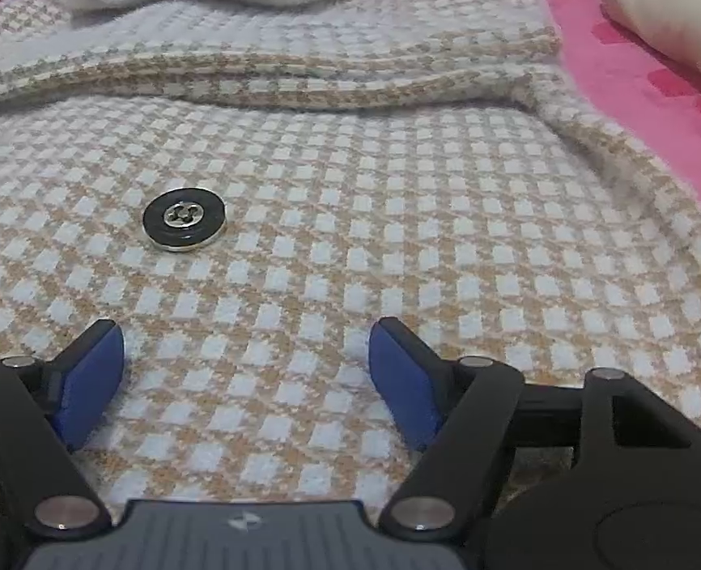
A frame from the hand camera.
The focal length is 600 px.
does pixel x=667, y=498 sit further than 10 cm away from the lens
no

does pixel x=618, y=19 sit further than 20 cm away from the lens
yes

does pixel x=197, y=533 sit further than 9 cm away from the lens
no

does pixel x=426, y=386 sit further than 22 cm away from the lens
no

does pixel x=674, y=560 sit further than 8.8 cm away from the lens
no

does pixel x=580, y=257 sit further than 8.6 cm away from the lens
yes

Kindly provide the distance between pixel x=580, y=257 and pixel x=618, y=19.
30.7 cm

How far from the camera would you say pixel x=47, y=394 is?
9.1 cm

